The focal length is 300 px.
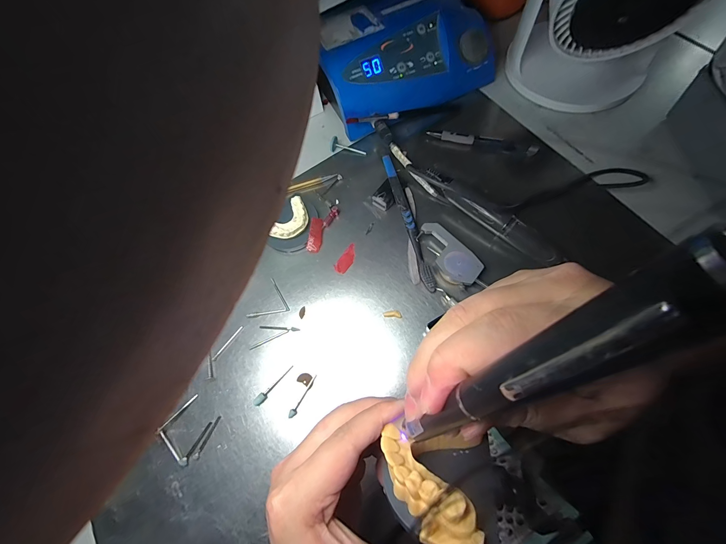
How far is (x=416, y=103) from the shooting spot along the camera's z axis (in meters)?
0.398

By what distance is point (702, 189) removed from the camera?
33.4 centimetres

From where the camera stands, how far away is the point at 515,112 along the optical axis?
0.408 meters

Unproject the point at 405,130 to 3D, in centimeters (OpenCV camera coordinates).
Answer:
(5.6, -19.0, 40.9)

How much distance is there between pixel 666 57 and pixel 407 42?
0.405 m

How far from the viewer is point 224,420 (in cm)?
28.9

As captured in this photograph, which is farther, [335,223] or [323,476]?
[335,223]

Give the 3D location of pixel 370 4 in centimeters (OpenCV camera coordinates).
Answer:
(0.9, -33.9, 38.7)

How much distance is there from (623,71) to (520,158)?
21.3 cm

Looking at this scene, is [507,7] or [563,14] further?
[507,7]

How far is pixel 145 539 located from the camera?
0.260 meters

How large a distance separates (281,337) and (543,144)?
393 millimetres

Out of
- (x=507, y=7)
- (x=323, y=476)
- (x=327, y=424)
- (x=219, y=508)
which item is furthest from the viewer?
(x=507, y=7)

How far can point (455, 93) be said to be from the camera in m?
0.408

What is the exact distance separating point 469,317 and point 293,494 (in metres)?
0.125

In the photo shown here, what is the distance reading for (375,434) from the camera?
167 millimetres

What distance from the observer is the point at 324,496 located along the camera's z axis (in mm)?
153

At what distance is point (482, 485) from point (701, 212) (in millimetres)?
391

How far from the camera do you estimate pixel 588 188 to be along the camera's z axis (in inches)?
14.21

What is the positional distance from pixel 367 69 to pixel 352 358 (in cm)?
33.5

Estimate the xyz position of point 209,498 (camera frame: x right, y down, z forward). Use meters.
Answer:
(-0.135, 0.198, 0.266)

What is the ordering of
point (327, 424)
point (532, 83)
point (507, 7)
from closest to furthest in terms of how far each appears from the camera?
point (327, 424), point (507, 7), point (532, 83)
